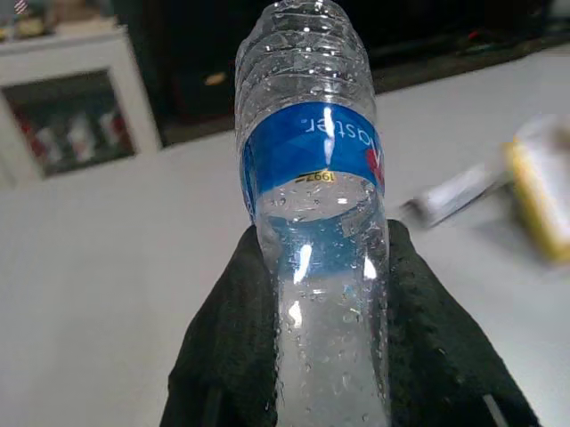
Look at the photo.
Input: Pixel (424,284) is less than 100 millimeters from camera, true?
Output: Yes
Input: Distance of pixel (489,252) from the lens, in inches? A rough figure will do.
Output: Around 11 inches
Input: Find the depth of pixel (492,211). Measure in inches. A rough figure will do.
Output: Around 13 inches
